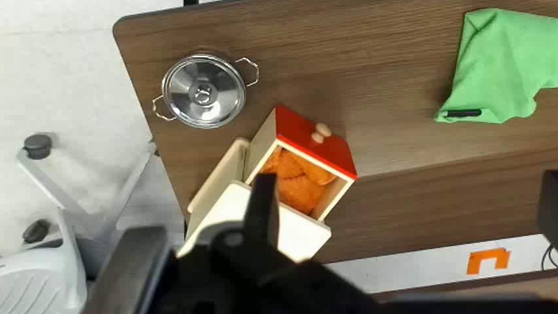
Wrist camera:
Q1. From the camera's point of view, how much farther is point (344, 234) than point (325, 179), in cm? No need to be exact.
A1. 12

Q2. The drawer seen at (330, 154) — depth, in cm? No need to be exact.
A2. 60

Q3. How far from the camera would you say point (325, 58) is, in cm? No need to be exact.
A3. 60

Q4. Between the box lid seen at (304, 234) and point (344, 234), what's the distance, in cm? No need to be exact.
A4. 16

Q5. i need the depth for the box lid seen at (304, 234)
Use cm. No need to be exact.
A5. 62

